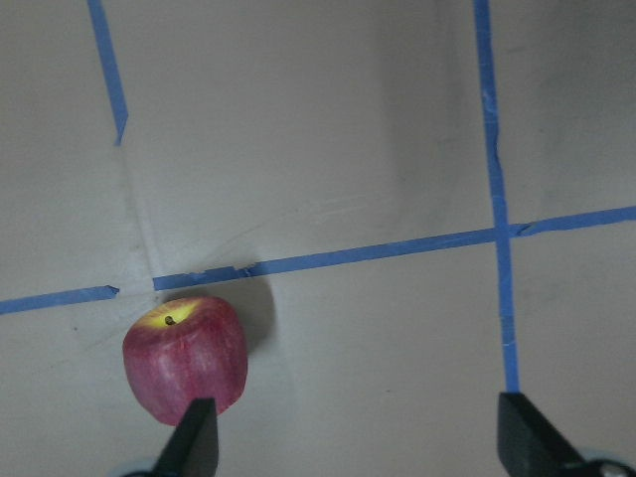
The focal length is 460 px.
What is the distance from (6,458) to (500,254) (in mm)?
404

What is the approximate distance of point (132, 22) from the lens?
28.8 cm

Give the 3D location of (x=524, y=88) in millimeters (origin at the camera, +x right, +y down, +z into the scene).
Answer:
(132, -98, 297)

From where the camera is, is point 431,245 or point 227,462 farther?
point 227,462

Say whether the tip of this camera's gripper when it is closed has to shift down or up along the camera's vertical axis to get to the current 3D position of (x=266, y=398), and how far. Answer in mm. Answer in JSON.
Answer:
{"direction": "down", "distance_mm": 61}

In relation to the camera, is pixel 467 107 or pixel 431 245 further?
pixel 431 245

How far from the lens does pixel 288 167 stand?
0.308 meters

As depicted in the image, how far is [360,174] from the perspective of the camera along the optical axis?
0.309m

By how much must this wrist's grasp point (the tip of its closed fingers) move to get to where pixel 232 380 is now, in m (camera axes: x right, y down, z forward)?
(-0.066, 0.028, 0.123)

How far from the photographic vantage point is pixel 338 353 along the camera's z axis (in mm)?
337

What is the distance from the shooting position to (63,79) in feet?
0.971

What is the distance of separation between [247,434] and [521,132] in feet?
0.959

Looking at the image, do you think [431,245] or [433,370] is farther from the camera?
[433,370]

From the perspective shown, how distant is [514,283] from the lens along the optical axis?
12.86 inches

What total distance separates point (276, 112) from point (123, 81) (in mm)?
100

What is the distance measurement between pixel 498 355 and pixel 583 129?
6.57 inches

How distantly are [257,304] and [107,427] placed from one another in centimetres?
15.3

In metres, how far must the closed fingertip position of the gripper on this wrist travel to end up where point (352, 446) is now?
0.219

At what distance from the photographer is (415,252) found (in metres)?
0.321

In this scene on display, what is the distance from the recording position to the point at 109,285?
12.85 inches

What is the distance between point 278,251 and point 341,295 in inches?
2.14

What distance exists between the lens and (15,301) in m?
0.329

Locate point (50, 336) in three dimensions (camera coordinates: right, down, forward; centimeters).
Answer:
(-19.6, 7.0, 33.5)

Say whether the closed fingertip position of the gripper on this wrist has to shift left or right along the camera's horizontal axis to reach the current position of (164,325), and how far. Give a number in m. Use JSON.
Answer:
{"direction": "left", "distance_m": 0.106}

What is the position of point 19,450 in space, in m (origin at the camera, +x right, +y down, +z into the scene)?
(-0.232, 0.163, 0.354)
